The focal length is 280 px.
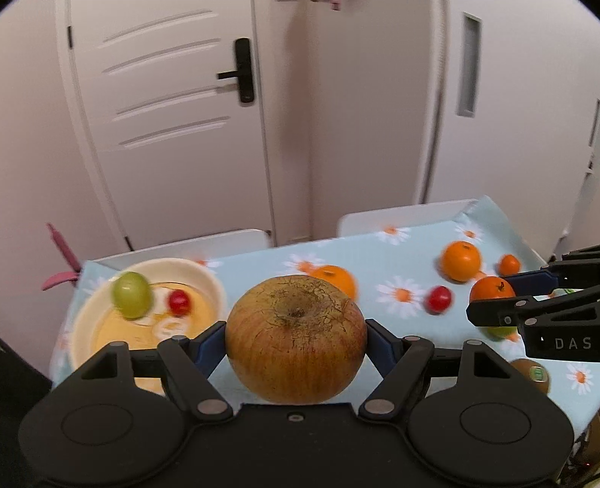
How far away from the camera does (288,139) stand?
1166mm

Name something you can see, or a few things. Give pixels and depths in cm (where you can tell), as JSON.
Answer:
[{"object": "green grape-like fruit", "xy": [131, 294], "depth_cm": 27.4}, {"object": "cream bowl", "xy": [208, 281], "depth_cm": 31.3}, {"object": "large russet apple", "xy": [296, 338], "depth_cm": 11.1}, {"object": "kiwi", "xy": [531, 372]}, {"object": "small red fruit", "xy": [179, 301], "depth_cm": 29.2}]

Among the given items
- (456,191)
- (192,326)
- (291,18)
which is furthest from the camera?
(291,18)

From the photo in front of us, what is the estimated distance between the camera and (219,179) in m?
1.20

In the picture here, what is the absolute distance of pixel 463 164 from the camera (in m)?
0.47

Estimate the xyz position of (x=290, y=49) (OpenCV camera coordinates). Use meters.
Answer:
(-0.035, -0.773, 0.929)

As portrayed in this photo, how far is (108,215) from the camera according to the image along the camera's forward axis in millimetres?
1129

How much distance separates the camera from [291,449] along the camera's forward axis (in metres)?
0.05

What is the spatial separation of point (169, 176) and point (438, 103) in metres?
1.09

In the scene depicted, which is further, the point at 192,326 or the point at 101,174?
the point at 101,174

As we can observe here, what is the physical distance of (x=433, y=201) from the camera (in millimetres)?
514

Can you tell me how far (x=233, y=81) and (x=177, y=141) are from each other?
0.34 metres

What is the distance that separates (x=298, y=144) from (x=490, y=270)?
39.62 inches

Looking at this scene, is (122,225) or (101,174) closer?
(101,174)

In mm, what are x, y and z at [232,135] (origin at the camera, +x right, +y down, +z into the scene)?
(-277, -453, 1098)

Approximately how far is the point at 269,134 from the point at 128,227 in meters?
0.81

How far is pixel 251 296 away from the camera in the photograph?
132 mm

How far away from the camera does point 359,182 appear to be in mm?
754
